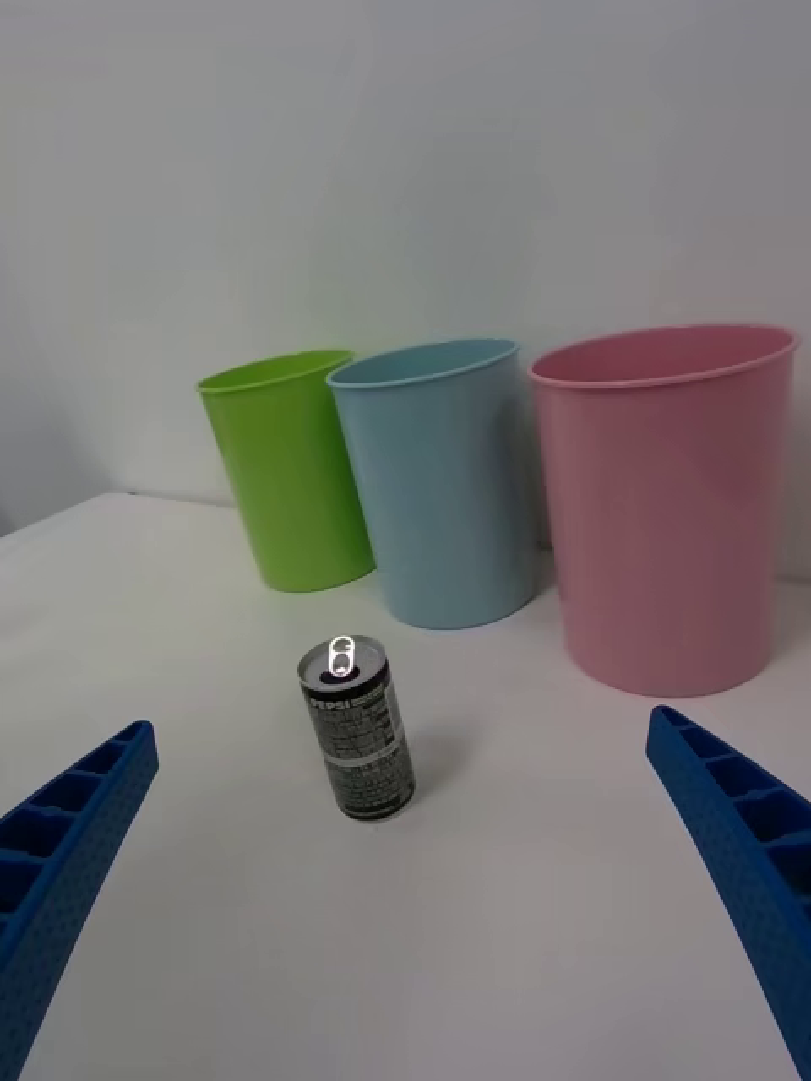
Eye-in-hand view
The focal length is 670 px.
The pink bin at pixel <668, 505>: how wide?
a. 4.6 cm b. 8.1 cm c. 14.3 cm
c.
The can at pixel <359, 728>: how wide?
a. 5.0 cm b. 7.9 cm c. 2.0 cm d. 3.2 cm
a.
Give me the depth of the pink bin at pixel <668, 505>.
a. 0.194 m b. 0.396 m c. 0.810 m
b.
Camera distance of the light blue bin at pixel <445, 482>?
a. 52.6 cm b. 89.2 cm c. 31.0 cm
a.
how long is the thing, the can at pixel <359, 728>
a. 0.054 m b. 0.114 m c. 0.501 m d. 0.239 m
b.
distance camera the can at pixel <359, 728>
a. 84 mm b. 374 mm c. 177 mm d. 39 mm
b.
